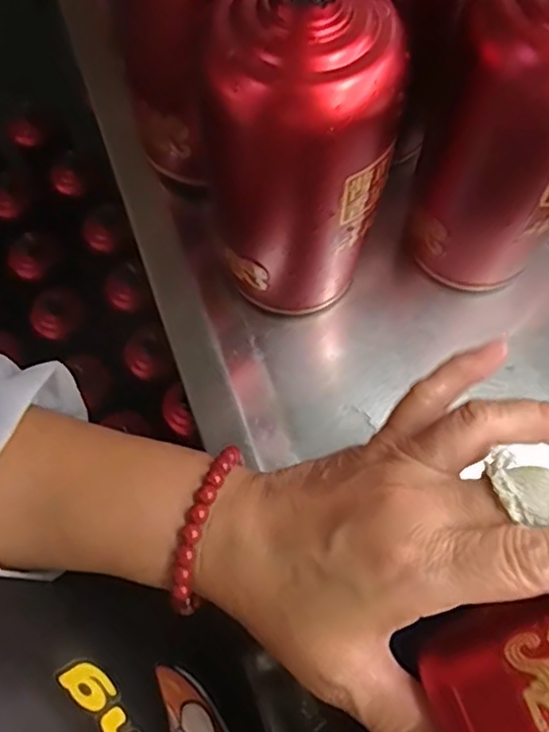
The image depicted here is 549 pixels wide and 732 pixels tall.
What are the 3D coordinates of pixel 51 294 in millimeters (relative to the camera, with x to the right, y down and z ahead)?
(-297, -96, 847)

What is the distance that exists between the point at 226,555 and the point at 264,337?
152mm

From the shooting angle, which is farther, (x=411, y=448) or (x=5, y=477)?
(x=5, y=477)

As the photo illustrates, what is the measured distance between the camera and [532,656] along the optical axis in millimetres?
192

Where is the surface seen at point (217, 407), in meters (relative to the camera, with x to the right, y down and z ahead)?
(-0.030, 0.022, 0.332)

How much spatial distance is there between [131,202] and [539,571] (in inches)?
12.17

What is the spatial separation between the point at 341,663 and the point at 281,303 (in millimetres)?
191

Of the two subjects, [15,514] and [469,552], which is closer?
[469,552]

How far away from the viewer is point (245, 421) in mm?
330

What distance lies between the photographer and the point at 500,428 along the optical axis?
220 millimetres

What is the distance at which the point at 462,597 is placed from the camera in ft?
0.649

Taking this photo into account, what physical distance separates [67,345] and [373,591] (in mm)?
691

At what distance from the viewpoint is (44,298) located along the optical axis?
84.6 centimetres

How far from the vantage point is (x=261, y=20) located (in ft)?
0.714

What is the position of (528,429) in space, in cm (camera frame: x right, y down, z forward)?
(9.0, 2.2, 22.1)

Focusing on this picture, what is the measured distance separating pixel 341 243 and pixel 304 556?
14.6 cm

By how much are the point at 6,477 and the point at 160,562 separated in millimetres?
74

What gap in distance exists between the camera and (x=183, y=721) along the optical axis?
300 millimetres

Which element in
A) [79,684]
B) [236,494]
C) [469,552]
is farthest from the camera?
[236,494]

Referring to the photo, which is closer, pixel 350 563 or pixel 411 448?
pixel 350 563

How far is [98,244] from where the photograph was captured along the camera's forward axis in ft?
2.828

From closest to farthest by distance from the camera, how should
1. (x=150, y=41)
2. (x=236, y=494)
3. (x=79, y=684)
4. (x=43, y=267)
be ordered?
(x=79, y=684) < (x=236, y=494) < (x=150, y=41) < (x=43, y=267)

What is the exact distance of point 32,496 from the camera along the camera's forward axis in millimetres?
257
